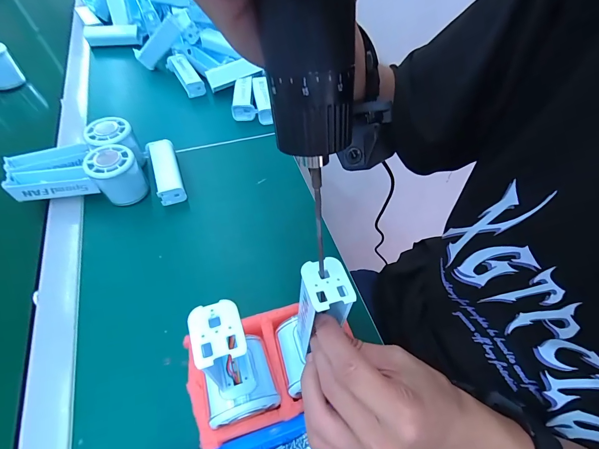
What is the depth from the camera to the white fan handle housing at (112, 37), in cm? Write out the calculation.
Edges: (84, 36), (140, 34)
Actual span parallel to the image plane ≈ 11.7 cm
Span in pixels = √((140 - 84)² + (36 - 34)²) = 56 px
Focal length ≈ 310 px
Depth = focal length · actual span / span in pixels = 310 · 11.7 / 56 = 64.8 cm
